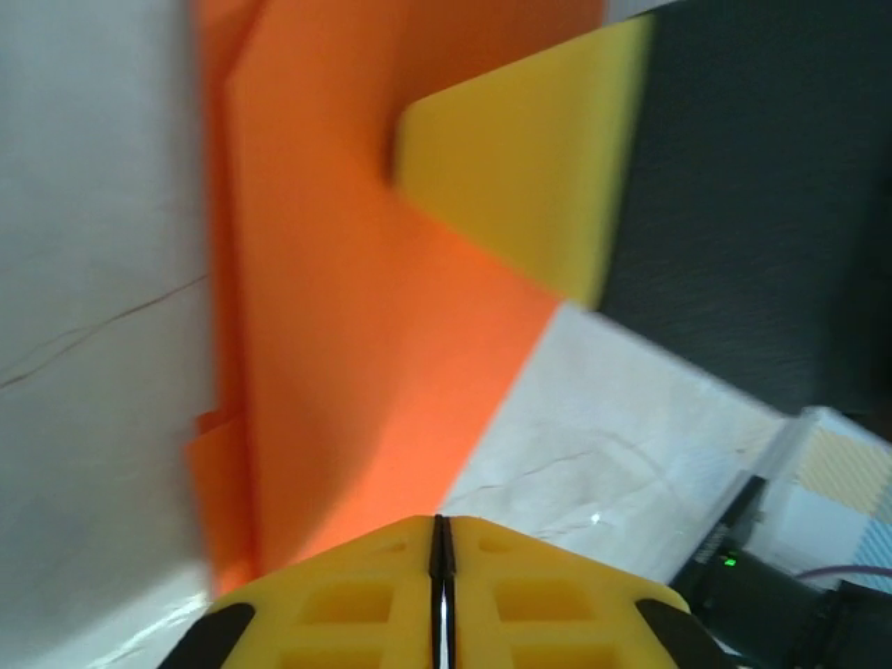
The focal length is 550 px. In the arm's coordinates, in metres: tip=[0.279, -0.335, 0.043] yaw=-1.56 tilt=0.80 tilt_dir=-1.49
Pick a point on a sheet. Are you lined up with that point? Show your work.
Sheet: at (361, 347)
Going straight down, the gripper lands at: (352, 479)
Gap right in the image ≈ 0.004 m
Gap up in the image ≈ 0.028 m
Image right, in the arm's axes = (cos(yaw), sin(yaw)) = (cos(-1.56), sin(-1.56)) = (0.011, -1.000)
Image up, in the arm's axes = (-sin(yaw), cos(yaw)) = (1.000, 0.011)
Move = gap right × image right + gap up × image up = 0.004 × (0.011, -1.000) + 0.028 × (1.000, 0.011) = (0.028, -0.004) m
New position = tip + move = (0.279, -0.335) + (0.028, -0.004) = (0.307, -0.339) m
Distance to move = √(0.028² + (-0.004)²) = 0.028 m
Lined up (within 0.02 m)? 0.028 ≥ 0.02, so no
